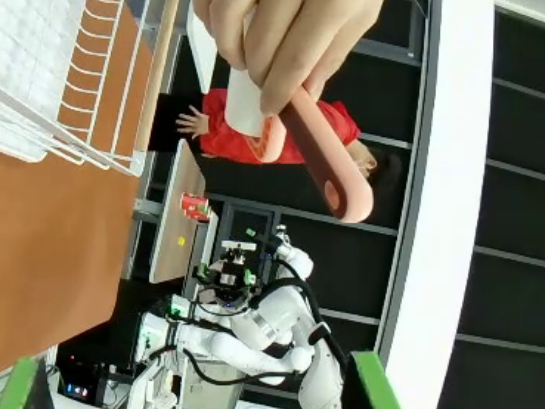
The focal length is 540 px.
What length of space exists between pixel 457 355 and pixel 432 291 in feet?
2.220

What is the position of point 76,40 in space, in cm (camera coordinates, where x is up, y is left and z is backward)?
(21.7, 25.1, -64.4)

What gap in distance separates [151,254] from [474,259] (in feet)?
11.459

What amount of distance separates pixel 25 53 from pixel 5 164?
12.4 centimetres

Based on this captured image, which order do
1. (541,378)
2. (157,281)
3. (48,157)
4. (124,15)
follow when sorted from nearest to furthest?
(48,157), (124,15), (157,281), (541,378)

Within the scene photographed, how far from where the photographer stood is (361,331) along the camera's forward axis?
471.8 cm

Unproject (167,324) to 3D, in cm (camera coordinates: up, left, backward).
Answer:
(-49.9, 42.9, -216.0)

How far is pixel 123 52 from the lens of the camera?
0.884 metres

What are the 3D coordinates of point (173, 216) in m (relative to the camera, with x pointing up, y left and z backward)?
(-0.050, 0.420, -2.256)

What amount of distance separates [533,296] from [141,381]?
3895 millimetres

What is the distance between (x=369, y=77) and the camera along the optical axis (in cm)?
515.1

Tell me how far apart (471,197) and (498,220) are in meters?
0.406

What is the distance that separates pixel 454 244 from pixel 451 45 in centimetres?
182.6

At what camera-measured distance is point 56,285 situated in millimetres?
758

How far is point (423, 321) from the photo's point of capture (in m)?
4.418

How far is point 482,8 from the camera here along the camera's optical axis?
4755mm

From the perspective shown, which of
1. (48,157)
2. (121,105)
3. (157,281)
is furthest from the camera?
(157,281)

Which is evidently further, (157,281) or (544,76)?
(544,76)

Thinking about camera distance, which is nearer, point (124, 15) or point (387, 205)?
point (124, 15)

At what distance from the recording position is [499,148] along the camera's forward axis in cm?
474.8

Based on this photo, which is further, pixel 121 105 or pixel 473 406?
pixel 473 406

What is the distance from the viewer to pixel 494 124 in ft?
15.686

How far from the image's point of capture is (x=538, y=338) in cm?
452.1
